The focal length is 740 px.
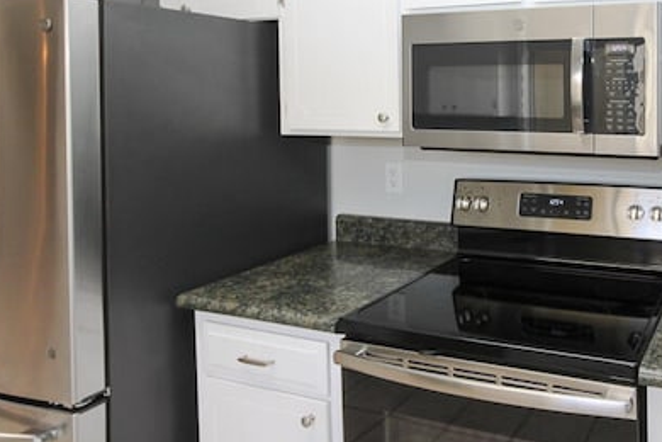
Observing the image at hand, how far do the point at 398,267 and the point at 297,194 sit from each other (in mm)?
453

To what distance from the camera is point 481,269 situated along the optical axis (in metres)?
2.24

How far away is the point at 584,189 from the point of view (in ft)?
6.91

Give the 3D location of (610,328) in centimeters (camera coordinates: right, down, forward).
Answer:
(65, 25, 169)

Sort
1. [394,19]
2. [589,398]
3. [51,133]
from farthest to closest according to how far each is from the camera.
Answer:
1. [394,19]
2. [51,133]
3. [589,398]

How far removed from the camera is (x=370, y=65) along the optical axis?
2159 millimetres

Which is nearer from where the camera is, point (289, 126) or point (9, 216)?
point (9, 216)

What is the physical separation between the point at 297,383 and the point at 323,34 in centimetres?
102

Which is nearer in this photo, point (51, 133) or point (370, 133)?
point (51, 133)

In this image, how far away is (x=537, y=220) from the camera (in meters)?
2.18

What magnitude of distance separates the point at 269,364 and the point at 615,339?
865 millimetres

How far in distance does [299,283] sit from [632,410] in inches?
40.0

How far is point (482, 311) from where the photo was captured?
1849 millimetres

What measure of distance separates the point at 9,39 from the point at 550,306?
148cm

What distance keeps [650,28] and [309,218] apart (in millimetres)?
1302

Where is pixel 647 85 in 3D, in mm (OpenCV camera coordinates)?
(762, -324, 1707)

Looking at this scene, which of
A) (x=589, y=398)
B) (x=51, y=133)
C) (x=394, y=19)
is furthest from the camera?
(x=394, y=19)

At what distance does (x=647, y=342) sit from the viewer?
1.56 metres

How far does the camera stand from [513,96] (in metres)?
1.91

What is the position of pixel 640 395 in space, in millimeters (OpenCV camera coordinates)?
(621, 350, 1451)

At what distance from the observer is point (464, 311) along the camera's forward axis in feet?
6.07

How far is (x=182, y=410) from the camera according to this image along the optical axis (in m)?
2.14
